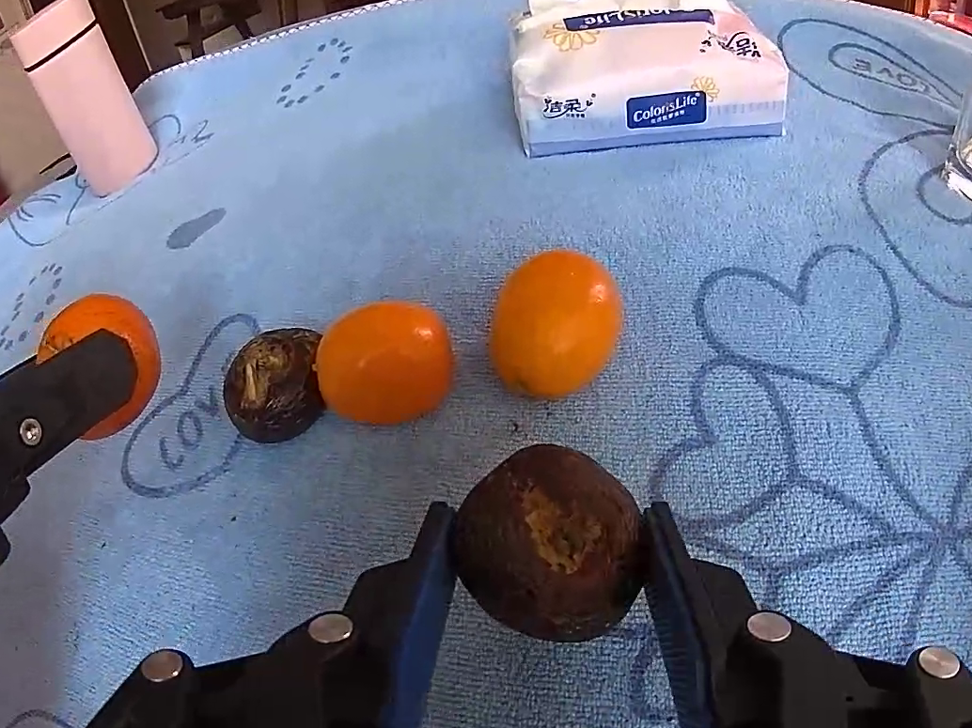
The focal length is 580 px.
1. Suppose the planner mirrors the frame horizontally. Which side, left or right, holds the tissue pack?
left
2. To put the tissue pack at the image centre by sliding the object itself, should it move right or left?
left
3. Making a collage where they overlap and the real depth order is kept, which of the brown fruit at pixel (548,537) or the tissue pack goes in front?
the brown fruit
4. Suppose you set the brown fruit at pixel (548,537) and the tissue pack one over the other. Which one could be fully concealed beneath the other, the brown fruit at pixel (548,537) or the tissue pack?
the brown fruit
